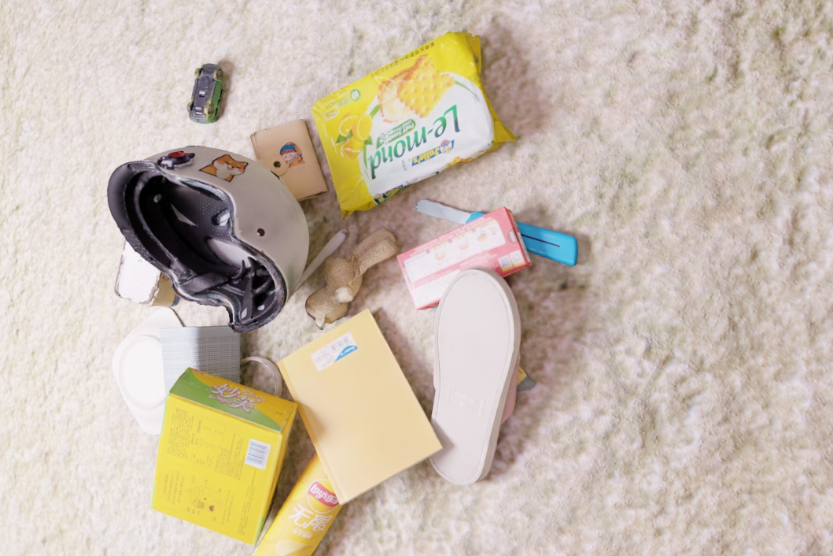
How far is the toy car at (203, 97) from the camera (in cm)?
108.4
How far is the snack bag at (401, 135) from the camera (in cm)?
91.7
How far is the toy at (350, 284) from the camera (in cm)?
95.2
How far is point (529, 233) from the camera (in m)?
0.88
